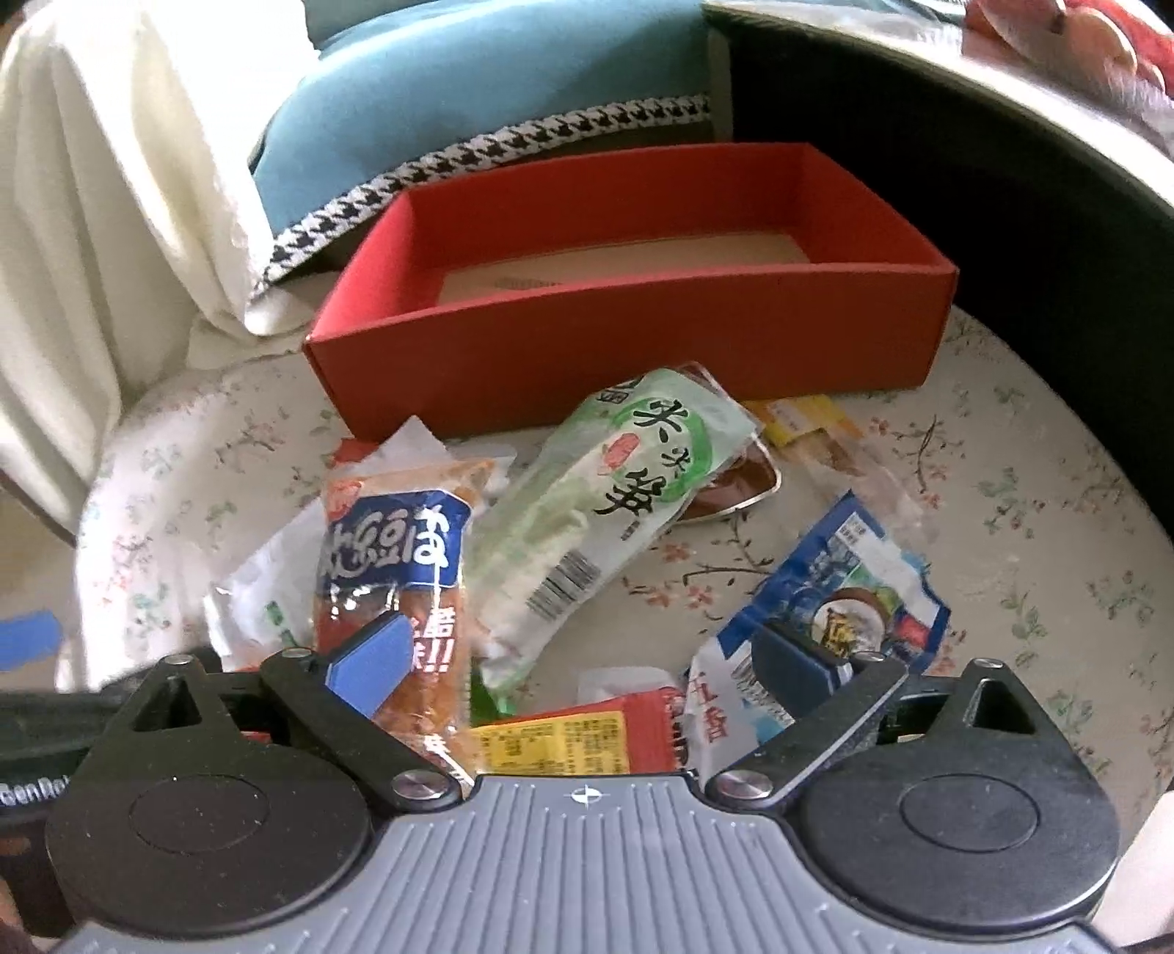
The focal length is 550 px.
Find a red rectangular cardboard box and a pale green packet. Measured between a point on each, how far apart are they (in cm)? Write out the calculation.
Red rectangular cardboard box: pixel (511, 303), depth ≈ 19.8 cm
Pale green packet: pixel (617, 472), depth ≈ 18.7 cm
Offset in the image plane ≈ 7.6 cm
Depth offset = 19.8 - 18.7 = 1.1 cm
Straight-line distance = sqrt(offset in the image plane^2 + depth offset^2) = sqrt(7.6^2 + 1.1^2) = 7.7 cm
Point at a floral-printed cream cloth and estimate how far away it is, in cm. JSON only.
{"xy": [1049, 561], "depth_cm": 18.0}
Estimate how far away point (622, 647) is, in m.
0.192
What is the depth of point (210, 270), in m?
0.272
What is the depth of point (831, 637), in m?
0.168
